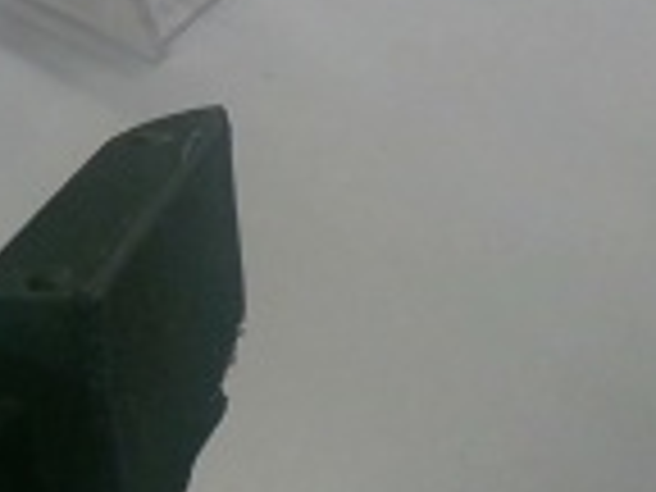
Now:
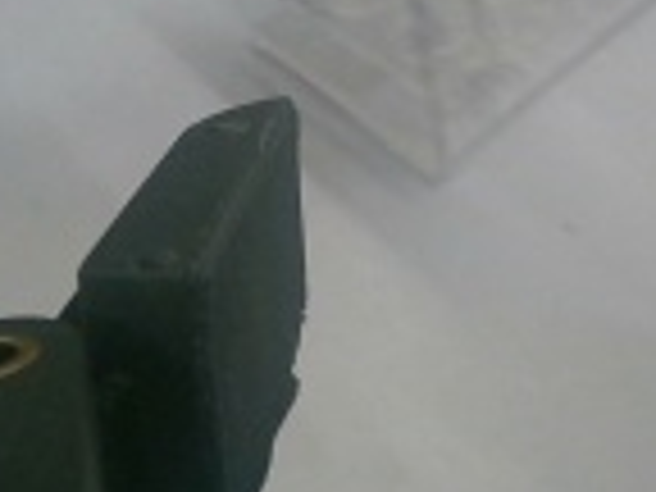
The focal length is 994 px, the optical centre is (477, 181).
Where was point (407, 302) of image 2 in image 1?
hidden
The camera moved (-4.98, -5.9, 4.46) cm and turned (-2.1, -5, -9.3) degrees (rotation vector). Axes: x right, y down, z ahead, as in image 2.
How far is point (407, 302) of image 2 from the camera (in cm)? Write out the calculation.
Same point in image 1: hidden, so can't triangulate
Depth by eye ~ 22.9 cm
